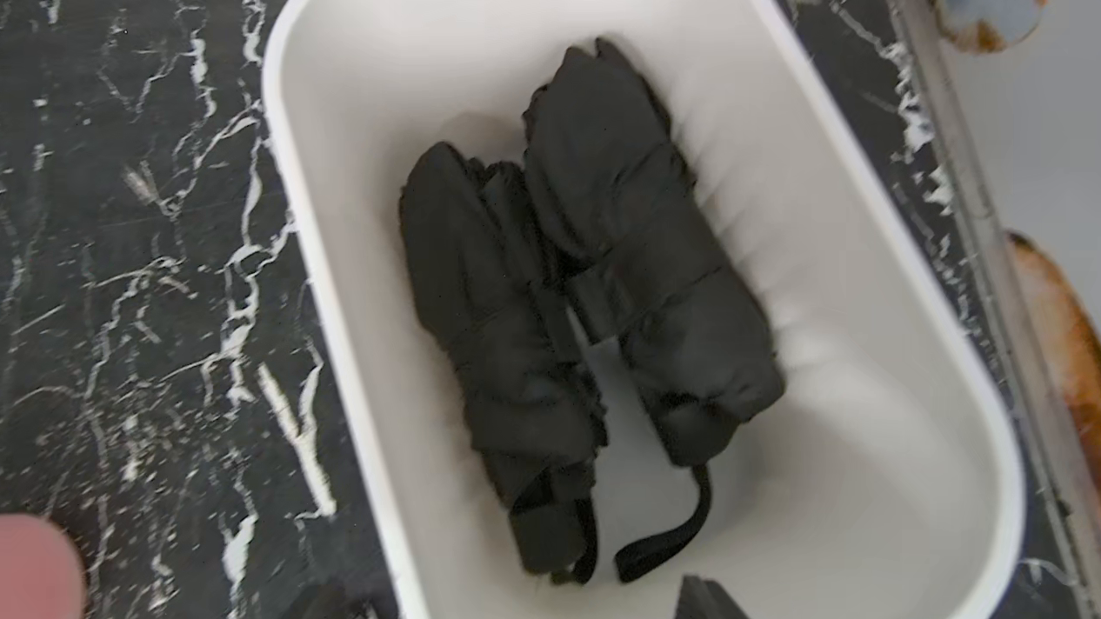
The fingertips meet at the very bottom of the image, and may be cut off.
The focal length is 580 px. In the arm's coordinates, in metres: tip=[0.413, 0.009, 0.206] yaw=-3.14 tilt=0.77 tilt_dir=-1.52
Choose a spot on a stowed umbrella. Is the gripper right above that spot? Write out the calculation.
Stowed umbrella: pixel (499, 337)
Spot straight below the gripper: (534, 534)
Offset right in the picture: about -0.014 m
Offset up in the picture: about 0.069 m
Picture right, in the arm's axes = (cos(yaw), sin(yaw)) = (cos(-3.14), sin(-3.14)) = (-1.000, -0.002)
Picture up, in the arm's axes = (-sin(yaw), cos(yaw)) = (0.002, -1.000)
Move = offset right * picture right + offset up * picture up = -0.014 * (-1.000, -0.002) + 0.069 * (0.002, -1.000) = (0.014, -0.069) m
Target = tip + move = (0.413, 0.009) + (0.014, -0.069) = (0.427, -0.060) m
Length of the move = sqrt(0.014^2 + (-0.069)^2) = 0.070 m
Lined up (within 0.02 m)? 0.070 >= 0.02, so no
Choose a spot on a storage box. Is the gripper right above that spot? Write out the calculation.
Storage box: pixel (816, 217)
Spot straight below the gripper: (534, 534)
Offset right in the picture: about 0.094 m
Offset up in the picture: about 0.096 m
Picture right, in the arm's axes = (cos(yaw), sin(yaw)) = (cos(-3.14), sin(-3.14)) = (-1.000, -0.002)
Picture up, in the arm's axes = (-sin(yaw), cos(yaw)) = (0.002, -1.000)
Move = offset right * picture right + offset up * picture up = 0.094 * (-1.000, -0.002) + 0.096 * (0.002, -1.000) = (-0.094, -0.096) m
Target = tip + move = (0.413, 0.009) + (-0.094, -0.096) = (0.319, -0.087) m
Length of the move = sqrt((-0.094)^2 + (-0.096)^2) = 0.134 m
Lined up (within 0.02 m)? 0.134 >= 0.02, so no
